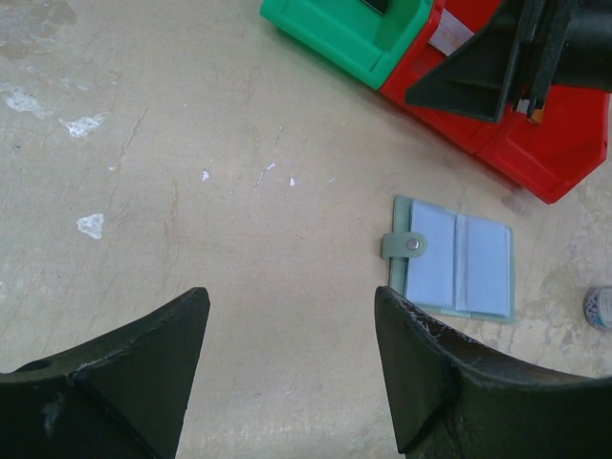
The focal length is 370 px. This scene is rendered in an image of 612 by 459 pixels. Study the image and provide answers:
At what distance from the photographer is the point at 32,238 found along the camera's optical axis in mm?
233

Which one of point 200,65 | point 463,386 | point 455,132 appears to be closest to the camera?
point 463,386

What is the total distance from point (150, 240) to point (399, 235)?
0.642 feet

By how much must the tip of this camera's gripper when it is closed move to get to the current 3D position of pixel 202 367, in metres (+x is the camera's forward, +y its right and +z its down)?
(0.113, -0.068, 0.070)

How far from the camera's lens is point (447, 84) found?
11.15 inches

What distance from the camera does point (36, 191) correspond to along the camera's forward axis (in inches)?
9.34

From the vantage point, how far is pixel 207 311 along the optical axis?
14.6 centimetres

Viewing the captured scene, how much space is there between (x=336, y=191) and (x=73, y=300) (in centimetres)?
21.4

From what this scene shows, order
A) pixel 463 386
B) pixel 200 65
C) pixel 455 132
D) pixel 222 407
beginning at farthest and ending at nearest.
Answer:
pixel 455 132, pixel 200 65, pixel 222 407, pixel 463 386

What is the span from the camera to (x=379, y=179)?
35.1cm

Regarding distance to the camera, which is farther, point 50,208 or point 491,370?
point 50,208

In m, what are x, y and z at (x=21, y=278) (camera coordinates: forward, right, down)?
(0.227, -0.179, 0.028)

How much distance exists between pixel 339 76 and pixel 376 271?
0.186 m

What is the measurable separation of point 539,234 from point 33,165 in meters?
0.493

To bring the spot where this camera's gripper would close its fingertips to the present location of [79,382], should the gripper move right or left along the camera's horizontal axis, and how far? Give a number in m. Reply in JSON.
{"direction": "left", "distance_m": 0.031}

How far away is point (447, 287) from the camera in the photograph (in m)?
0.351

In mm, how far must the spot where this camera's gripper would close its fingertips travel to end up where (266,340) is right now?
149

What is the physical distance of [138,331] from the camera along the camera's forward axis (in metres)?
0.094

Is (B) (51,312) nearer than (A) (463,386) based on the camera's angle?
No

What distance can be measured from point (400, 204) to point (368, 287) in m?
0.085

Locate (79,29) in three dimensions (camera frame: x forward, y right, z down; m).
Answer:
(0.264, -0.166, -0.146)

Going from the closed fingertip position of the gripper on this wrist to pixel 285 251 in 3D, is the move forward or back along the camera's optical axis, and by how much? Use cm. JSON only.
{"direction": "forward", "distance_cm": 15.3}

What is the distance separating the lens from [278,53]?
0.329m

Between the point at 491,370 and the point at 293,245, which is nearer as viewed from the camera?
the point at 491,370

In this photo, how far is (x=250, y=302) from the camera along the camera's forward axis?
282 mm

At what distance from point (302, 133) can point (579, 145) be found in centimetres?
31.3

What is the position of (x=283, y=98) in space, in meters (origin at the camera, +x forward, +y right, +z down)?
(0.323, -0.024, -0.116)
